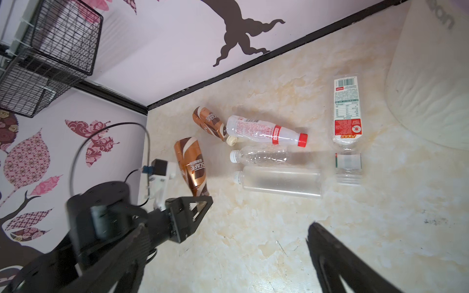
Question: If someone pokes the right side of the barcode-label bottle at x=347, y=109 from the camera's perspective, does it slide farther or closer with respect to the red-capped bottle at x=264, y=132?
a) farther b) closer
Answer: b

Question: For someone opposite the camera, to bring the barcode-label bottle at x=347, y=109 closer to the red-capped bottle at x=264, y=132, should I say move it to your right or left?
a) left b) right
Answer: b

